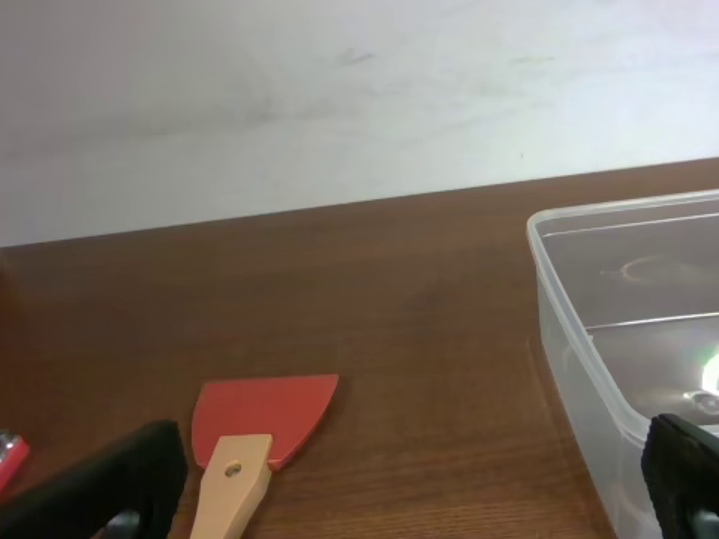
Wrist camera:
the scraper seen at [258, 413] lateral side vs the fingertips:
left
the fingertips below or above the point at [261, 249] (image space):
below
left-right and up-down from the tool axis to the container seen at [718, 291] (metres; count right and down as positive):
[0.218, 0.096]
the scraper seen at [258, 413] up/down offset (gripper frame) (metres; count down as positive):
0.148
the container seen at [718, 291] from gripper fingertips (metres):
0.337
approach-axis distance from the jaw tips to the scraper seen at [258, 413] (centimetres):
16.9
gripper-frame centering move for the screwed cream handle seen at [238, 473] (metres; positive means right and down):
[-0.101, 0.151]
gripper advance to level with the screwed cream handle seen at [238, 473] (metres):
0.124
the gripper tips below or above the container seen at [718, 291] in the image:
below
